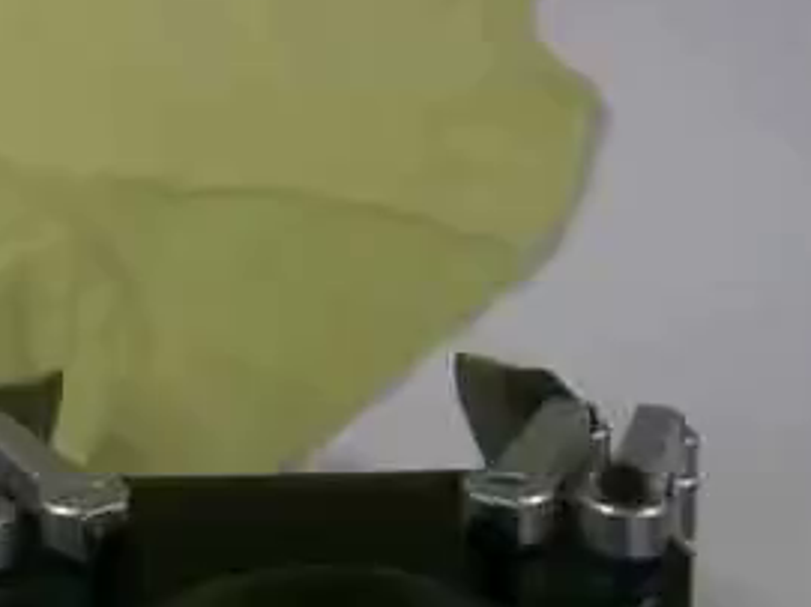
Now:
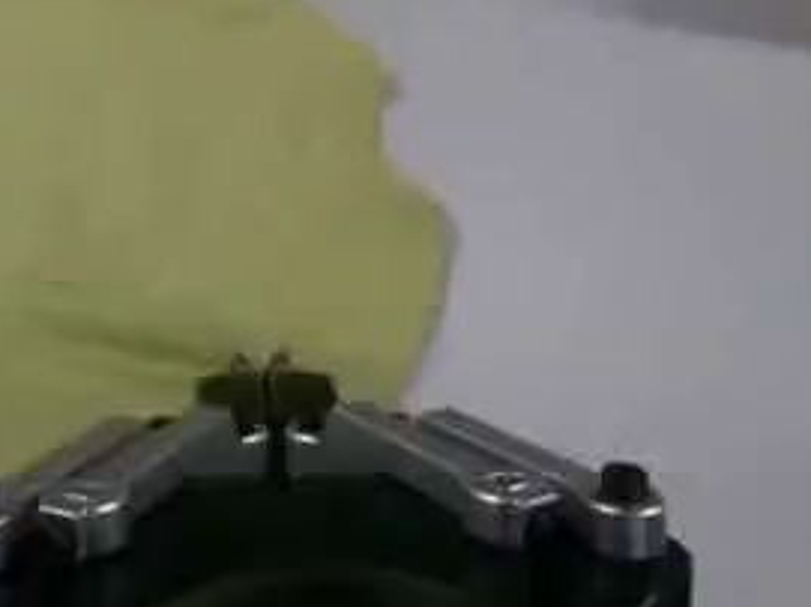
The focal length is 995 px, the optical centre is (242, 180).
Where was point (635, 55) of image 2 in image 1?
out of view
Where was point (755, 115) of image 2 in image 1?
out of view
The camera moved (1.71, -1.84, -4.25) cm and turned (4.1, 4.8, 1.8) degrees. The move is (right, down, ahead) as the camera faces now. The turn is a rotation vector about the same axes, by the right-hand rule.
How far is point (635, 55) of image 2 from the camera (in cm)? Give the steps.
In image 1: out of view, so can't triangulate
Depth by eye ~ 61.5 cm
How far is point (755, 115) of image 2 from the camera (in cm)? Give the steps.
In image 1: out of view, so can't triangulate
Depth by eye ~ 55.6 cm
